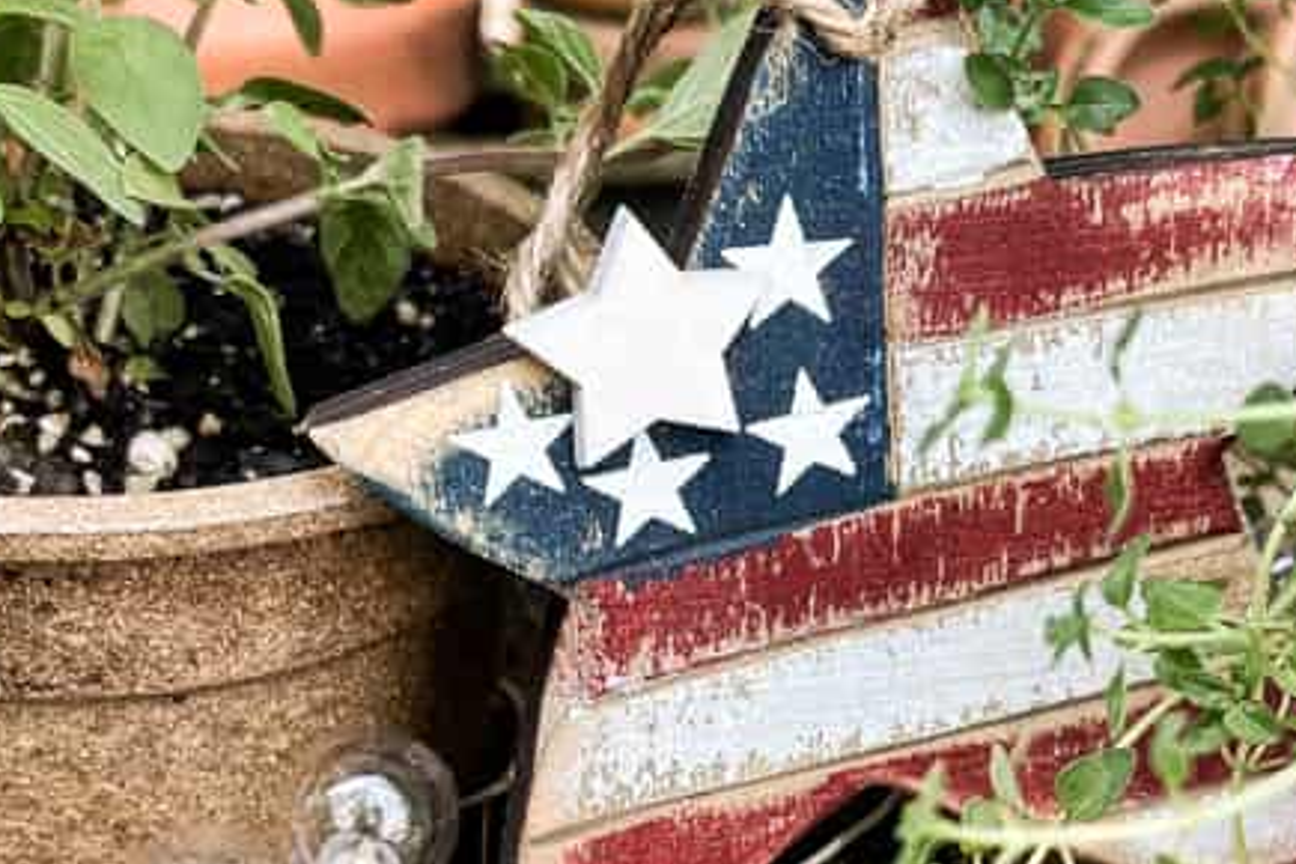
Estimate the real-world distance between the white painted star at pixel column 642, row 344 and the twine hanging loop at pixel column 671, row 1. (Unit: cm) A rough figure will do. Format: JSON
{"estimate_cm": 4}
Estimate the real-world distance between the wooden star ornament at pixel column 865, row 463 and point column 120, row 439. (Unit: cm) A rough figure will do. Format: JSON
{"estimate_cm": 9}
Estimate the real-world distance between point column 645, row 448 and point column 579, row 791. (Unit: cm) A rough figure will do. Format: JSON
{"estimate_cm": 4}
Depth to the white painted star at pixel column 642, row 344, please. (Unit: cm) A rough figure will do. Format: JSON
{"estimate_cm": 38}
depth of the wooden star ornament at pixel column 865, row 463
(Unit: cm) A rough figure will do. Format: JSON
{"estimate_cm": 40}
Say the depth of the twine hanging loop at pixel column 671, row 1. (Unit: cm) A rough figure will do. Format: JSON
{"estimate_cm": 38}
